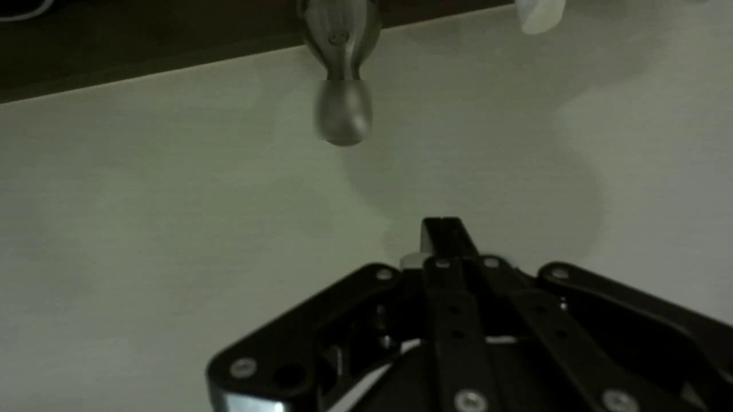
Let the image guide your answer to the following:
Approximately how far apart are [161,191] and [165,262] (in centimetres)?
6.7

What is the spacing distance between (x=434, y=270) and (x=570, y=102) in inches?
11.31

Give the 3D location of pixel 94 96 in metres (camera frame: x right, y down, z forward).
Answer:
(-0.255, -0.103, 0.392)

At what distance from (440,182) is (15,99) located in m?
0.405

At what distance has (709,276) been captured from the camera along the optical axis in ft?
1.127

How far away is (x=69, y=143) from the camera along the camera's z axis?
396 millimetres

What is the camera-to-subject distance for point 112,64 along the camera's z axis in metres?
0.381

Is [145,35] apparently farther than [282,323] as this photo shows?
Yes

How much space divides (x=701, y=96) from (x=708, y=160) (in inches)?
2.01

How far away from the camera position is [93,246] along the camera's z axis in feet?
1.309

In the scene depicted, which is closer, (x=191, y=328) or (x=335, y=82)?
(x=335, y=82)

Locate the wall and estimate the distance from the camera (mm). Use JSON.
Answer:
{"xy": [200, 228], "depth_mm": 390}

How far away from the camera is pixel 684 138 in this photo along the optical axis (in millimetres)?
338

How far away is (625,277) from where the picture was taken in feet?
1.150

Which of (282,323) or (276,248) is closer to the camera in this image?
(282,323)

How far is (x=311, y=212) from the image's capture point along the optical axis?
1.241 feet

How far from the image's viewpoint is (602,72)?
0.343 m

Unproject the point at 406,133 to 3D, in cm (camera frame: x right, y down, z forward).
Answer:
(3.2, -6.4, 36.3)
